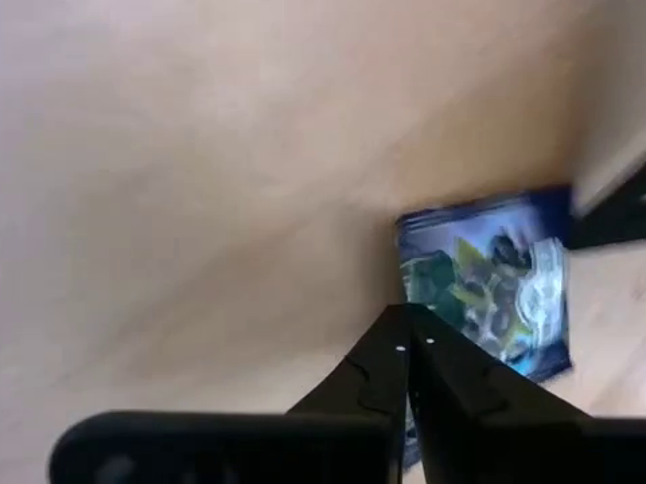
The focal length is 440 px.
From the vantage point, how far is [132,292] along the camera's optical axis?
0.267 feet

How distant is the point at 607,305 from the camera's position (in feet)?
0.521

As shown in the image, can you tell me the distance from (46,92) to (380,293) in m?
0.077

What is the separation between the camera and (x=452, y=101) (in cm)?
10.6

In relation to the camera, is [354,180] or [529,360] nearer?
[354,180]

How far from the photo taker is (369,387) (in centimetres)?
6.2

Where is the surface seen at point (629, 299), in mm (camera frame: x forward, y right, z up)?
(166, 123, -23)

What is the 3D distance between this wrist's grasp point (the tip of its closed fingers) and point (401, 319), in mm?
17

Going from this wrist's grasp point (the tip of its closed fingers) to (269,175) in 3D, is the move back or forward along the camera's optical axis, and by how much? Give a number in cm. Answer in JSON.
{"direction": "back", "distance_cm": 2.0}

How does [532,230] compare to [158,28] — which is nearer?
[158,28]

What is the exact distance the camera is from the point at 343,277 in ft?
0.333

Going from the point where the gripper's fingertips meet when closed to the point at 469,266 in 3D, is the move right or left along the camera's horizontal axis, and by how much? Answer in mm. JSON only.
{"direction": "right", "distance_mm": 23}

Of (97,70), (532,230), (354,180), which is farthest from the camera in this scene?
(532,230)

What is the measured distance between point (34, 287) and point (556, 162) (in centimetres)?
13.4

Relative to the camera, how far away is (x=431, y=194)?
0.108m

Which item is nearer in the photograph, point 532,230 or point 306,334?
point 306,334

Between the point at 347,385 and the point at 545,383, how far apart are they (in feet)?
0.389

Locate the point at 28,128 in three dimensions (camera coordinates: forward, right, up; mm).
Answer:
(70, -45, 18)

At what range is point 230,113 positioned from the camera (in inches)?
3.25

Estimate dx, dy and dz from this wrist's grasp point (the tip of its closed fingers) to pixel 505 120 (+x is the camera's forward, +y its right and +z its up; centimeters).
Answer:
(0.6, 3.2, 5.3)

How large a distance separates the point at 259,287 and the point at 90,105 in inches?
1.75

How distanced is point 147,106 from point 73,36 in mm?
14

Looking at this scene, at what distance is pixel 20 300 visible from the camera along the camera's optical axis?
0.074 metres

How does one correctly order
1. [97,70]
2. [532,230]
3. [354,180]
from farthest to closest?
[532,230]
[354,180]
[97,70]

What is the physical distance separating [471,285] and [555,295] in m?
0.037

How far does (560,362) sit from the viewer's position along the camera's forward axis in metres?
0.141

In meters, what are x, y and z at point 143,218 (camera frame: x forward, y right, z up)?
(0.080, -0.032, 0.004)
